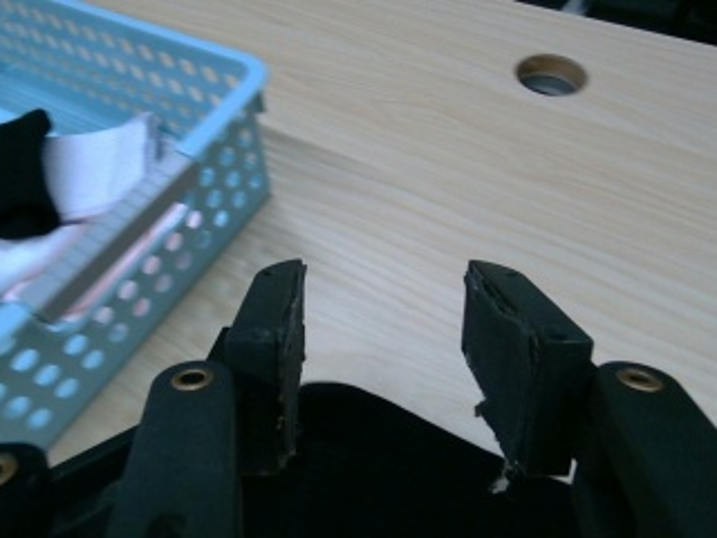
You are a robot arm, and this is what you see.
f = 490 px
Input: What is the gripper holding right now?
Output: Nothing, its jaws are open and empty.
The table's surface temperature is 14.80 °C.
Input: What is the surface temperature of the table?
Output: 14.80 °C
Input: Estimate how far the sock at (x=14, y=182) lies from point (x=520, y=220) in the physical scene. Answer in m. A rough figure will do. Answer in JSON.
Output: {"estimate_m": 0.27}
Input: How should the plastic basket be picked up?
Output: Grip it by the rim and keep it level.
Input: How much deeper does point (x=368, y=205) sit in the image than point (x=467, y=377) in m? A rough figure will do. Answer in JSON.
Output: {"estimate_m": 0.06}
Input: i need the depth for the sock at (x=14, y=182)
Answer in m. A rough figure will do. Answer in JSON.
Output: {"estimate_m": 0.24}
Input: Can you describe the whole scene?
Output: A black two-fingered gripper is open above a pale wood-grain table. To the left is a light blue plastic basket with round holes, containing black, white and pinkish fabric items. A round hole is set into the table towards the upper right.
